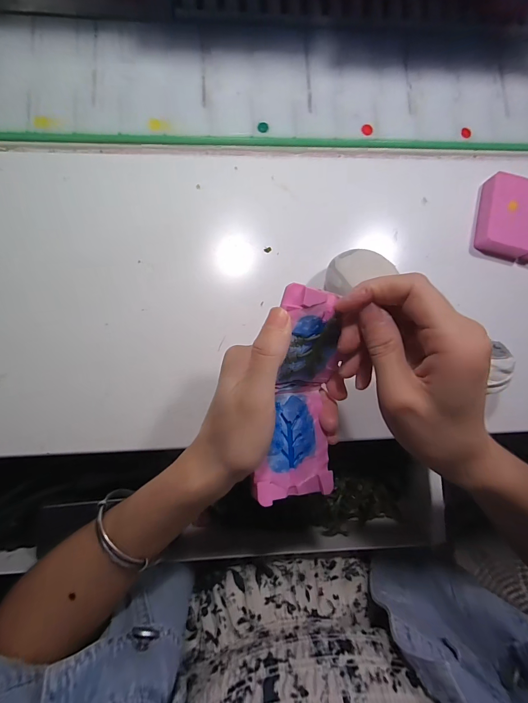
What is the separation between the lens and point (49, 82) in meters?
0.264

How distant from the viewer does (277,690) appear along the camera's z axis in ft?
0.594

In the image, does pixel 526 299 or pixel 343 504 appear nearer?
pixel 343 504

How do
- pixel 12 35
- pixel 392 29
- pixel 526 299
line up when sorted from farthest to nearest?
pixel 526 299
pixel 392 29
pixel 12 35

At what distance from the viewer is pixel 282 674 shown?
18.8 centimetres

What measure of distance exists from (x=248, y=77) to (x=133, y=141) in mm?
120

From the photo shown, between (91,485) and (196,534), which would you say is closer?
(91,485)

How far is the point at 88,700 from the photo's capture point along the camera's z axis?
174 mm

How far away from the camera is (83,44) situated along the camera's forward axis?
0.271 meters

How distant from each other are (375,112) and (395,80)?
0.133ft

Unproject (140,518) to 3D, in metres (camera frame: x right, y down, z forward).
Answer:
(-0.076, 0.103, 0.205)

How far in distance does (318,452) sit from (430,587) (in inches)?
7.83

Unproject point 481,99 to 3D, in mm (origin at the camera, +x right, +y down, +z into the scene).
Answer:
(207, -241, 299)

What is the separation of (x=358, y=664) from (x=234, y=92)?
42.6cm

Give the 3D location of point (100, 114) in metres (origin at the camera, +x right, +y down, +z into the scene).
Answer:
(-0.141, -0.206, 0.267)

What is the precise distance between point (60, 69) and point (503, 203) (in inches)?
15.96

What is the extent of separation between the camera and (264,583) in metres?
0.309

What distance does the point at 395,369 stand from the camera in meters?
0.168

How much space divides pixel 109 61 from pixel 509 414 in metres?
0.859

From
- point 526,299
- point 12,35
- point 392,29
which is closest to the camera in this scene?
point 12,35

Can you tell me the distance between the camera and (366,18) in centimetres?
30.6

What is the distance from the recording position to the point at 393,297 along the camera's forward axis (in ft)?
0.550
